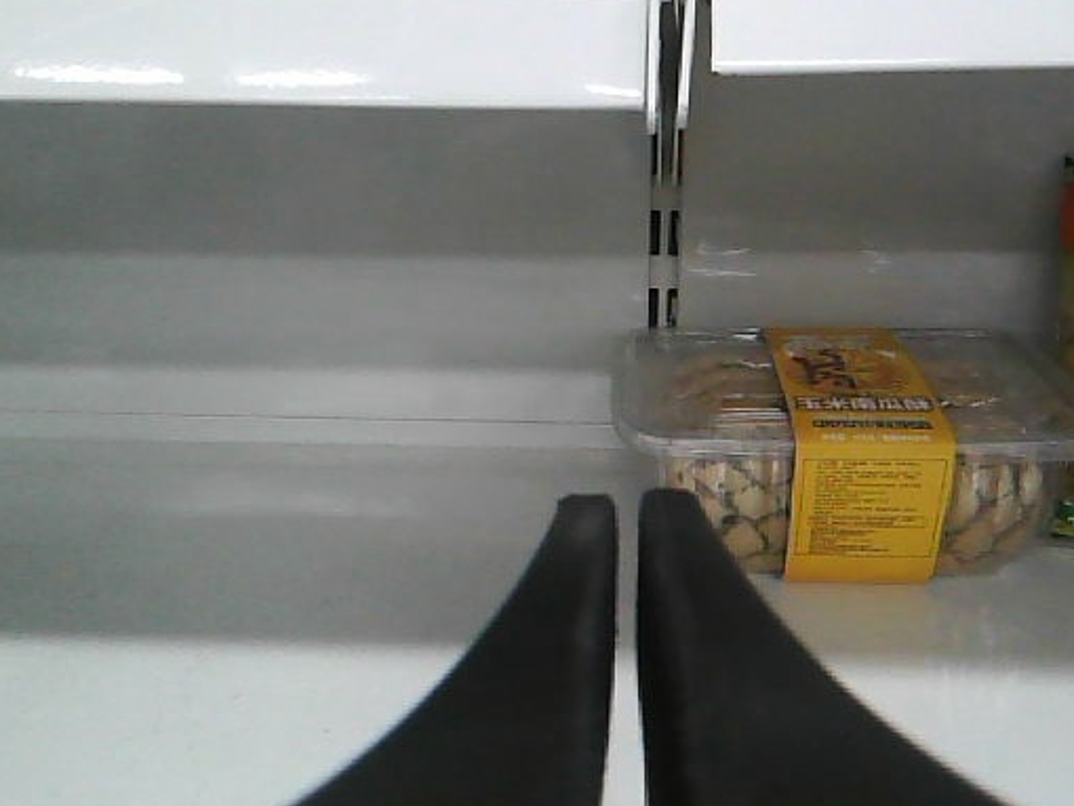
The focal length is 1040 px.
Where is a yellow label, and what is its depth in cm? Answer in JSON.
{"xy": [877, 449], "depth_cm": 48.6}
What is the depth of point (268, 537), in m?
0.574
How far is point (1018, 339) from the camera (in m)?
0.624
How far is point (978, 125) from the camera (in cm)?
59.7
